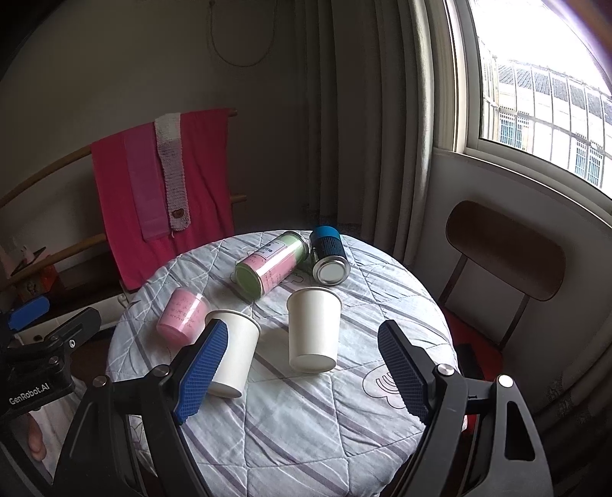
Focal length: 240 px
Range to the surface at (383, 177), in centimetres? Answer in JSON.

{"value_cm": 83.4}

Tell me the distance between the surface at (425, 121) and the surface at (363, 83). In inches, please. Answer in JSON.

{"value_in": 14.5}

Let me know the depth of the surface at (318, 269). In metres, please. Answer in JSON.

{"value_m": 0.386}

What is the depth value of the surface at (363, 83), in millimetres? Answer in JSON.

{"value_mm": 762}

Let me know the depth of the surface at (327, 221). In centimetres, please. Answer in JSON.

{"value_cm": 131.4}

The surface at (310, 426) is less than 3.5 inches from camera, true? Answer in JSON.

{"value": false}

